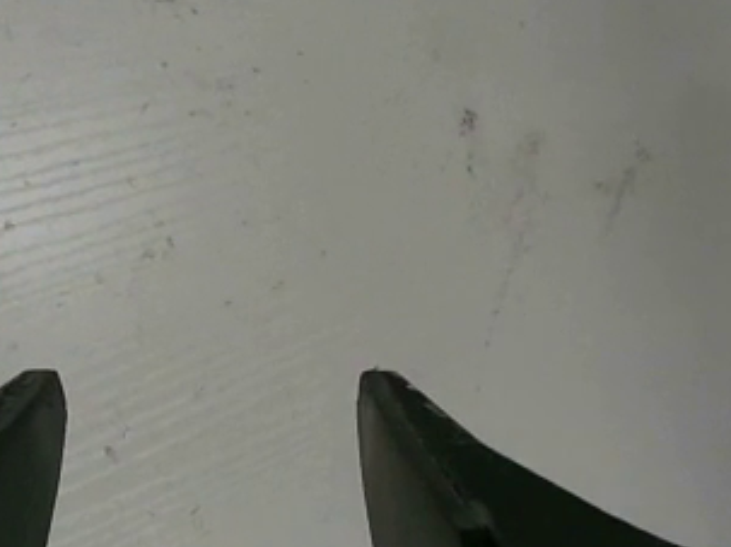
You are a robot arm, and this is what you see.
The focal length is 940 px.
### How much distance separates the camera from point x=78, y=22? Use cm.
Around 24.1 cm.

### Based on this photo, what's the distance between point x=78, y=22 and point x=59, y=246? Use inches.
Around 2.4 in, point to point.

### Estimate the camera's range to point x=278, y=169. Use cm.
Somewhere near 27.5 cm.

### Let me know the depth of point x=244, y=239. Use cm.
Its depth is about 26.1 cm.

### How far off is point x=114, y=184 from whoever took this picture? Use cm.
23.8 cm, roughly.

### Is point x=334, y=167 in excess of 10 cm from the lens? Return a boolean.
True

